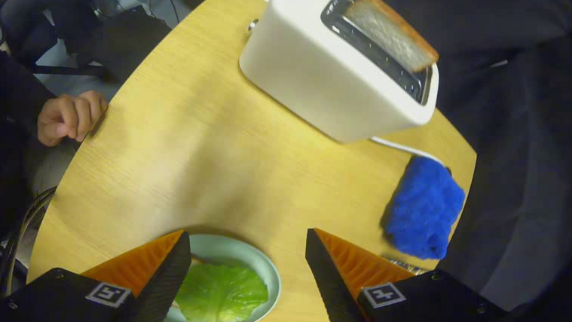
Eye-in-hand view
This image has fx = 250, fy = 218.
Which is further off, the greens @ (220, 297) or the toaster @ (327, 65)?
A. the toaster
B. the greens
B. the greens
Which is further off, the bread slice @ (390, 30) or the blue cloth @ (423, 207)?
A. the bread slice
B. the blue cloth
B. the blue cloth
Which is further off, the spot at (133, 305) or the table @ (188, 152)?
A. the spot at (133, 305)
B. the table @ (188, 152)
B. the table @ (188, 152)
Which is further off, the spot at (364, 271) or the plate @ (264, 269)?
A. the spot at (364, 271)
B. the plate @ (264, 269)
B. the plate @ (264, 269)
Which is further off, the spot at (244, 23) or the spot at (374, 75)?
A. the spot at (244, 23)
B. the spot at (374, 75)
A. the spot at (244, 23)
